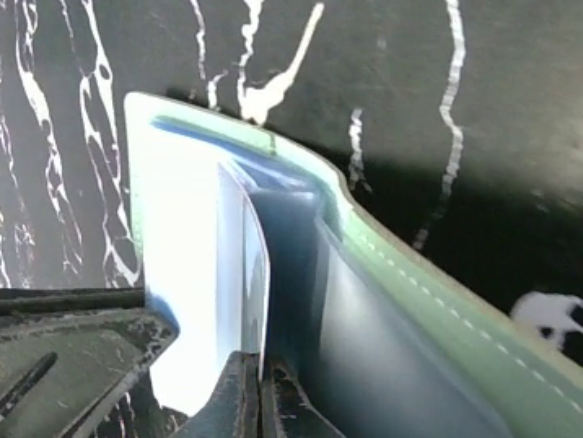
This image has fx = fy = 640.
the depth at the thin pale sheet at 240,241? around 16.5 cm
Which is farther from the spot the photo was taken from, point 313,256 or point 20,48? point 20,48
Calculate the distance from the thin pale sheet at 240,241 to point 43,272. around 17.5 cm
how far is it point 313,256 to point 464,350 around 4.2 cm
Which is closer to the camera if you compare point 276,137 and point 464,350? point 464,350
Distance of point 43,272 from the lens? around 30.3 cm
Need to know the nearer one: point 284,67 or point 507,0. point 507,0
